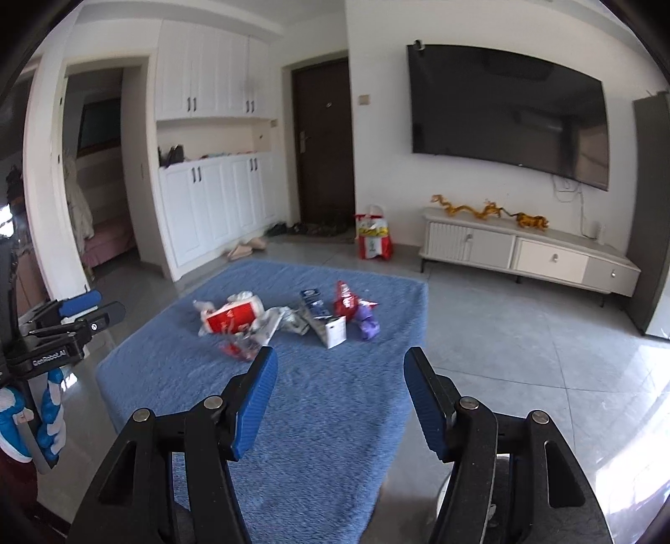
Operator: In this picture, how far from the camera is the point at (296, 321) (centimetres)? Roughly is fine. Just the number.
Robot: 47
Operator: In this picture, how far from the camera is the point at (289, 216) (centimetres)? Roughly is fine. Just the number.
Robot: 292
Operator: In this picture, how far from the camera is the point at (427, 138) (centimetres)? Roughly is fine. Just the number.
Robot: 150
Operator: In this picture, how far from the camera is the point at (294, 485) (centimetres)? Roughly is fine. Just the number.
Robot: 22
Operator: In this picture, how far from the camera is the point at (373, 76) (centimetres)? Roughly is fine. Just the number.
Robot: 149
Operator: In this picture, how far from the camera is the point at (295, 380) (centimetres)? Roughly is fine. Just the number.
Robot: 37
